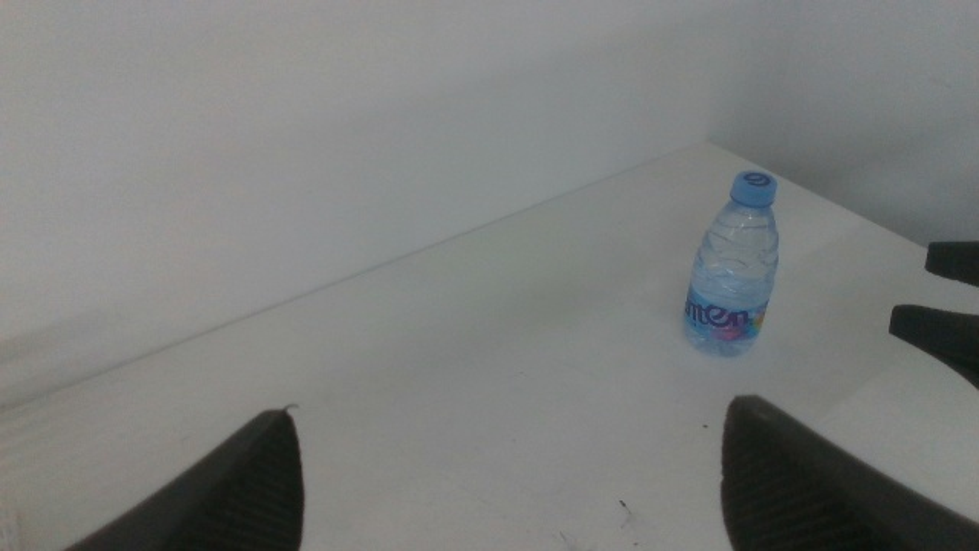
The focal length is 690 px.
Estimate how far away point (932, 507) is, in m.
0.081
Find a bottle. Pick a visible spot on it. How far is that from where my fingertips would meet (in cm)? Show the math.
Where the fingertips would meet: pixel (519, 445), depth: about 11.9 cm
Bottle: pixel (736, 262), depth: about 53.7 cm
Ahead = object depth - fingertip depth = 53.7 - 11.9 = 41.8 cm
Right of the fingertips: about 18.1 cm
Down from the fingertips: about -4.1 cm
Total distance = sqrt(ahead^2 + right^2 + down^2) = sqrt(41.8^2 + 18.1^2 + (-4.1)^2) = 45.7 cm
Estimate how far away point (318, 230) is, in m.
0.661
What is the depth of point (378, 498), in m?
0.503
